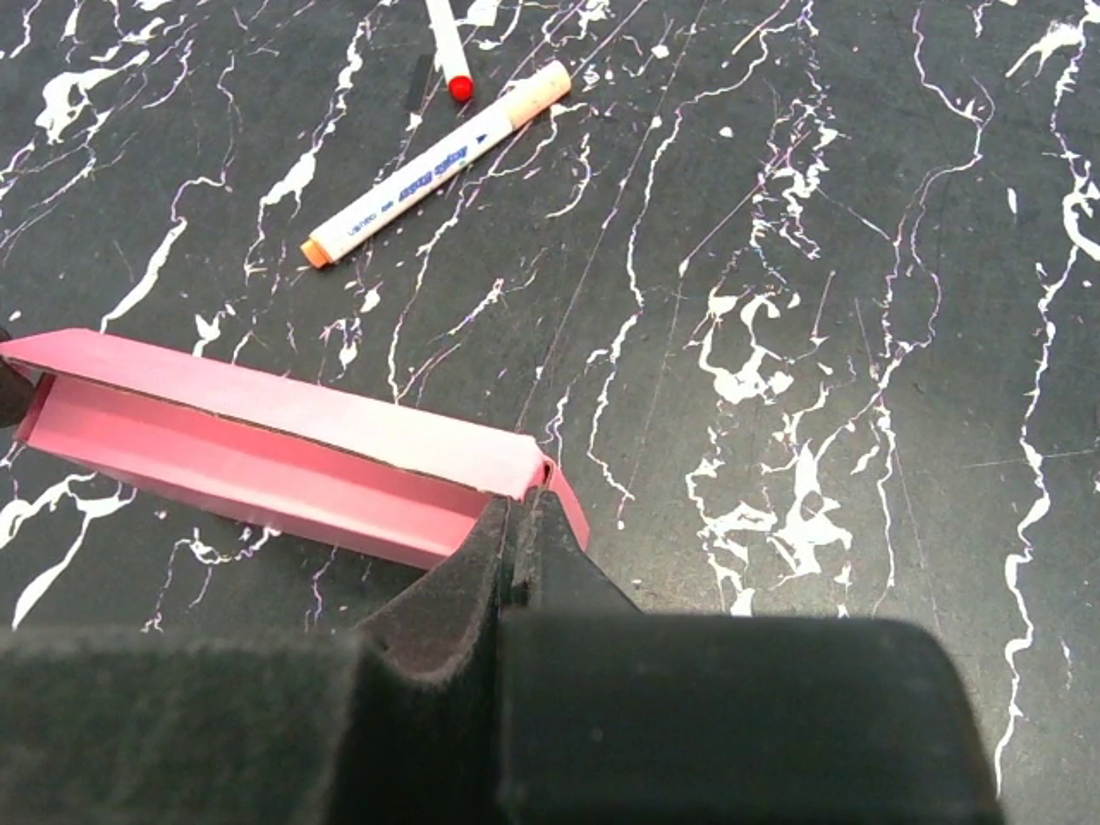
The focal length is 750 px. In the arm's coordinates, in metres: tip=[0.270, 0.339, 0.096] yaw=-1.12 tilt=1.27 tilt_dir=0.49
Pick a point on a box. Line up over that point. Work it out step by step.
Box: at (270, 447)
Where the gripper would land: (572, 581)
Error right in the picture ≈ -0.056 m
Error up in the picture ≈ 0.016 m
Picture right, in the arm's axes = (cos(yaw), sin(yaw)) = (cos(-1.12), sin(-1.12)) = (0.436, -0.900)
Picture up, in the arm's axes = (-sin(yaw), cos(yaw)) = (0.900, 0.436)
Move = error right · picture right + error up · picture up = -0.056 · (0.436, -0.900) + 0.016 · (0.900, 0.436) = (-0.010, 0.057) m
Goal = tip + move = (0.270, 0.339) + (-0.010, 0.057) = (0.260, 0.396) m
Length of the move = √((-0.010)² + 0.057²) = 0.058 m
Lined up before the move (within 0.02 m)? 0.058 ≥ 0.02, so no
